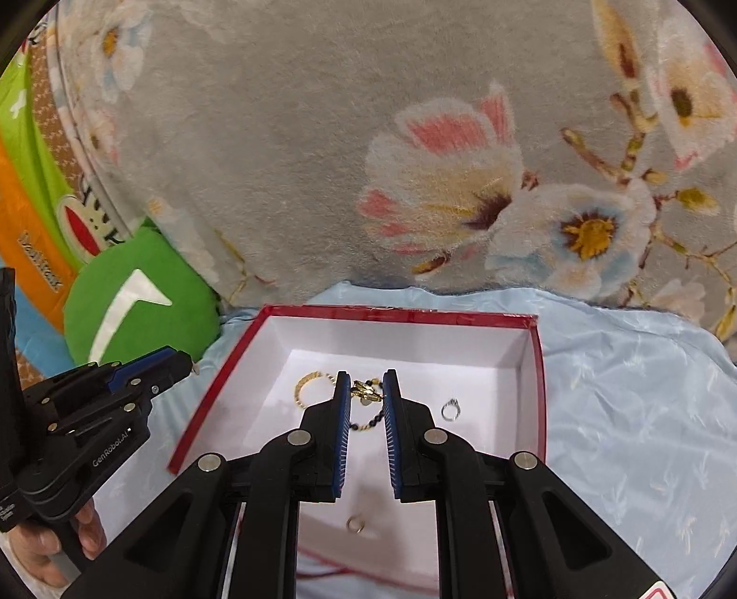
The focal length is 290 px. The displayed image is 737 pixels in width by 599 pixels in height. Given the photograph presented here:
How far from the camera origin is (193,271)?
1.522 feet

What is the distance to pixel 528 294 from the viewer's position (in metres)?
0.327

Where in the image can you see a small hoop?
[355,525]

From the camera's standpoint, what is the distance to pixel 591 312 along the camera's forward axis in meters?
0.288

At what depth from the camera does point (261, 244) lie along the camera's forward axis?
1.268ft

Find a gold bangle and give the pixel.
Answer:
[309, 386]

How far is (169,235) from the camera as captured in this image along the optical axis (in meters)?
0.410

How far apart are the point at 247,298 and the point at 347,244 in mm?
243

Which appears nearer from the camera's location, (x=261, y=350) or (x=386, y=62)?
(x=386, y=62)

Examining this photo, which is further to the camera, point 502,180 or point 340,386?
point 502,180

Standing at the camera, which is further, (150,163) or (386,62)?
(150,163)

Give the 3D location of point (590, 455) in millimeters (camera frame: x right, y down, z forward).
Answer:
(236, 162, 210)

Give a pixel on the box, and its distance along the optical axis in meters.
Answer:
(394, 316), 0.310 meters

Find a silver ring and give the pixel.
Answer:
(450, 409)

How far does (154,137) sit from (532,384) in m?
0.529

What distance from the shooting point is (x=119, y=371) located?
0.127 metres

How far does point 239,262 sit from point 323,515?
0.375 m

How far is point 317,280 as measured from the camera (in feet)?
1.418

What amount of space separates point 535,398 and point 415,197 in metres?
0.222

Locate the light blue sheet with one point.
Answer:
(639,397)

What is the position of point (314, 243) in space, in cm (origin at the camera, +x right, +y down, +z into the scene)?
(-7.1, -7.4, 37.7)

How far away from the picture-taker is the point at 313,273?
0.424 metres
